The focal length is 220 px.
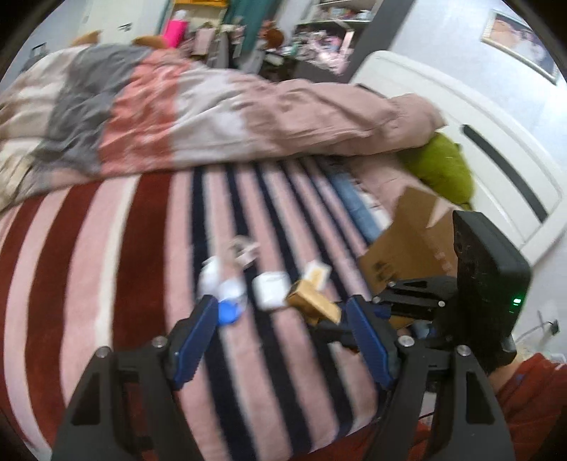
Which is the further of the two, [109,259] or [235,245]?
[235,245]

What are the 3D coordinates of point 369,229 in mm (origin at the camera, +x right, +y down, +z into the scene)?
(203, -25, 483)

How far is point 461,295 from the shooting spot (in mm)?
110

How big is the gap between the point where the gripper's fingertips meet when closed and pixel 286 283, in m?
0.171

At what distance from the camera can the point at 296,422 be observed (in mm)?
184

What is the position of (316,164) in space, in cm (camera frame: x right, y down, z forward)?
(10.0, -22.3, 61.1)

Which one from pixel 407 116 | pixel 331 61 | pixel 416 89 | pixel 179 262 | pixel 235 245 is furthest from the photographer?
pixel 331 61

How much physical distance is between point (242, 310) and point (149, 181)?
0.290 meters

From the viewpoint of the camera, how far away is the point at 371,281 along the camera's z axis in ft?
1.183

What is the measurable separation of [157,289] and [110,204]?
0.607ft

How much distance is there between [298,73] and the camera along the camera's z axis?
1.093m

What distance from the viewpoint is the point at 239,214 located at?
0.369 meters

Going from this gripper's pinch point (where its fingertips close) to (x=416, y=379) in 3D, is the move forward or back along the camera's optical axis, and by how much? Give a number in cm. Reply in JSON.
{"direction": "back", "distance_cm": 7.8}

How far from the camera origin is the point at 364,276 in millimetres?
376

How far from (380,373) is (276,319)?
0.215m

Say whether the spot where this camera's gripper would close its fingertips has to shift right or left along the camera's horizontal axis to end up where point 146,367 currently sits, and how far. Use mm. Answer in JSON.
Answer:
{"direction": "left", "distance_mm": 50}

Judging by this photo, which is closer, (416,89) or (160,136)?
(160,136)

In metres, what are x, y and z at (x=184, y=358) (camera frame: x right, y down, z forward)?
(-0.039, 0.047, 0.071)

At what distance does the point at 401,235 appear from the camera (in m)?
0.288

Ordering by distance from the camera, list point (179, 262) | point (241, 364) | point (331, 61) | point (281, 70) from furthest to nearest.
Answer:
point (281, 70) → point (331, 61) → point (179, 262) → point (241, 364)

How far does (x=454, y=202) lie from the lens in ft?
1.951

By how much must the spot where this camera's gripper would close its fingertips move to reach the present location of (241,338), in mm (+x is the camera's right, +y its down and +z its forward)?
(-49, 82, 106)

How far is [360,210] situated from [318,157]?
0.788 ft

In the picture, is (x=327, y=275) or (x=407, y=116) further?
(x=407, y=116)

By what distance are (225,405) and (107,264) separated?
0.226 metres

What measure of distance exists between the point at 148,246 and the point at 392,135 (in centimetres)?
67.0

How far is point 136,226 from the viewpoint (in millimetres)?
273
